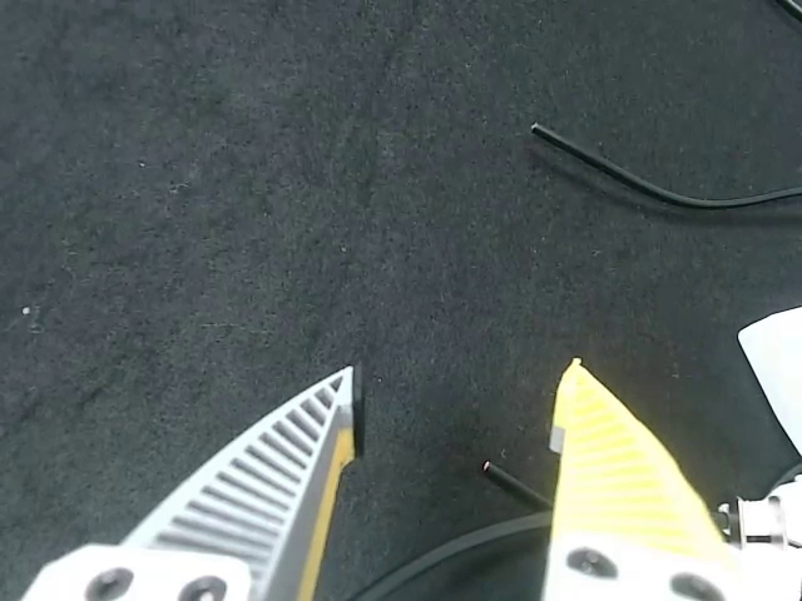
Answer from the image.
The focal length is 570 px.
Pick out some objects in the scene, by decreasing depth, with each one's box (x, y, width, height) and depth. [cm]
white object: [738, 308, 64, 147], 20.3 cm
black cable: [763, 462, 39, 36], 19.9 cm
black cable: [482, 461, 69, 50], 18.4 cm
white object: [738, 477, 64, 71], 18.3 cm
black cable: [350, 512, 201, 89], 17.6 cm

